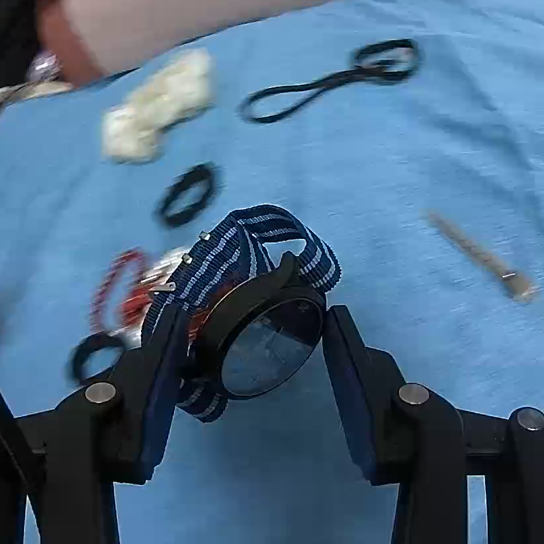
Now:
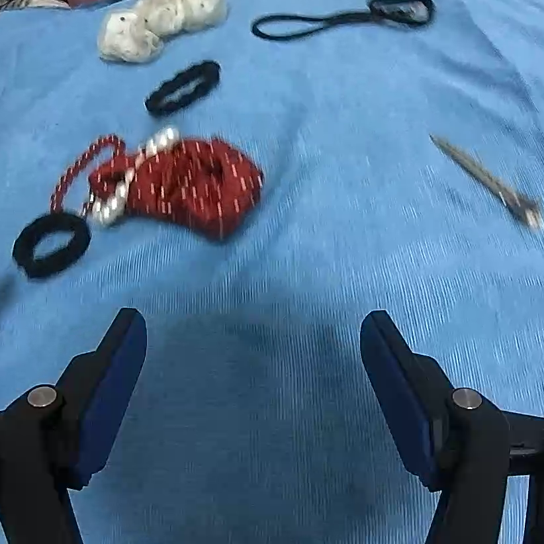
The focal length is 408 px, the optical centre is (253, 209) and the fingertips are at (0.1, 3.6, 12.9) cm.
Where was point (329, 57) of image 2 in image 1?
[321, 135]
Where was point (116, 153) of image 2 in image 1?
[141, 266]
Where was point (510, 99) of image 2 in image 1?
[501, 155]
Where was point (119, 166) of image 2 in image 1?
[144, 288]
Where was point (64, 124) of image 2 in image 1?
[87, 238]
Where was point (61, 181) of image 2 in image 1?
[96, 300]
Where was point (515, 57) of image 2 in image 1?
[504, 99]
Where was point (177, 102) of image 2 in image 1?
[183, 212]
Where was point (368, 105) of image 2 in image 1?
[363, 189]
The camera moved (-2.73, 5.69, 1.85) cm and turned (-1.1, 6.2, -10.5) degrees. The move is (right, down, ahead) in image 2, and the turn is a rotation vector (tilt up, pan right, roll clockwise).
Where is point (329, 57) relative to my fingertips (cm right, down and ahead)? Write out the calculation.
Same point in image 1: (321, 135)
Lens distortion: too large to triangulate
Estimated depth ≈ 27.5 cm
Right of the camera ≈ 5.5 cm
Down from the camera ≈ -10.9 cm
From the fingertips = (right, down, depth) - fingertips = (5.5, -10.9, 27.5) - (0.1, 3.6, 12.9) = (5.4, -14.5, 14.6) cm
If I closed now, would that point be between the fingertips? no
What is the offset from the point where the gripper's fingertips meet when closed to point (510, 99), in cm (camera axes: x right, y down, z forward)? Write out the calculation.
Same point in image 1: (501, 155)
Lens distortion: too large to triangulate
Estimated depth ≈ 20.8 cm
Right of the camera ≈ 15.9 cm
Down from the camera ≈ -6.8 cm
From the fingertips = (right, down, depth) - fingertips = (15.9, -6.8, 20.8) - (0.1, 3.6, 12.9) = (15.8, -10.4, 7.9) cm
If I closed now, would that point be between the fingertips? no
